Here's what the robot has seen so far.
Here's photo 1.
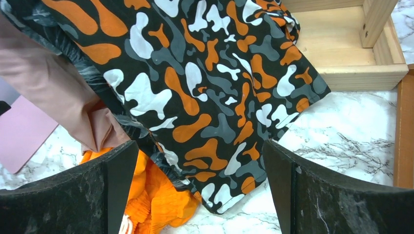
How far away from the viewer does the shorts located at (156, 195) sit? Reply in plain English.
In this image, the depth of the shorts located at (156, 195) is roughly 33.6 cm.
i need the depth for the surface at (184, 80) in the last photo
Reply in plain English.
The depth of the surface at (184, 80) in the last photo is 24.1 cm.
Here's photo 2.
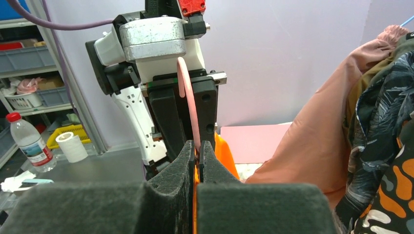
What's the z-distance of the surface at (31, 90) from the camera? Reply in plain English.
The surface at (31, 90) is at a depth of 194.0 cm.
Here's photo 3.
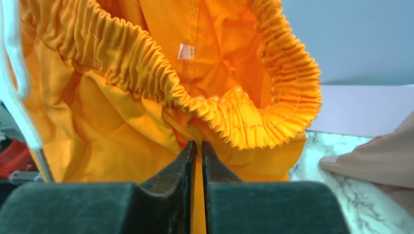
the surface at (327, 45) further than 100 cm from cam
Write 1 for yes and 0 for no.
0
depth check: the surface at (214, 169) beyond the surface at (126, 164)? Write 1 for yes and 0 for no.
0
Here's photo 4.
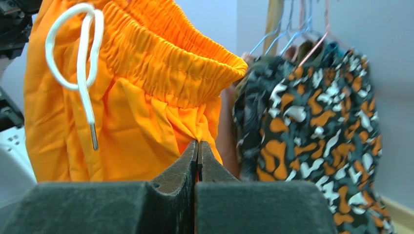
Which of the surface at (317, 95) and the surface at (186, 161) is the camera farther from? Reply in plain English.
Measured from the camera, the farther of the surface at (317, 95) and the surface at (186, 161) is the surface at (317, 95).
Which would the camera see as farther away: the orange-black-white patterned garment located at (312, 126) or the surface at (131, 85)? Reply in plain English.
As for the orange-black-white patterned garment located at (312, 126) and the surface at (131, 85), the farther away is the orange-black-white patterned garment located at (312, 126).
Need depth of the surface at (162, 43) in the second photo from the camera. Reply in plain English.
The depth of the surface at (162, 43) in the second photo is 14.0 cm.
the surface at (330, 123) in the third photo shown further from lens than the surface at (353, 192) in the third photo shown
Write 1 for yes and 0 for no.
1
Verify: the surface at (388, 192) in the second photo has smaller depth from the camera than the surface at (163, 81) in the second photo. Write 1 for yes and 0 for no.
0
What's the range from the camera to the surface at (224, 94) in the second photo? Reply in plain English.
The image puts the surface at (224, 94) in the second photo at a depth of 81.5 cm.
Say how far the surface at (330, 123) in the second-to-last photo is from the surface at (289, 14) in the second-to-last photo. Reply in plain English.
The segment joining the surface at (330, 123) in the second-to-last photo and the surface at (289, 14) in the second-to-last photo has a length of 31.4 cm.
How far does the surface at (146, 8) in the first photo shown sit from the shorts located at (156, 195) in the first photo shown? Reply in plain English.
The straight-line distance between the shorts located at (156, 195) in the first photo shown and the surface at (146, 8) in the first photo shown is 26.5 cm.
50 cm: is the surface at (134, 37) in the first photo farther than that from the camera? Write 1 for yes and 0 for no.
0
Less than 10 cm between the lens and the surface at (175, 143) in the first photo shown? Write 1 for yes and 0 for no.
0
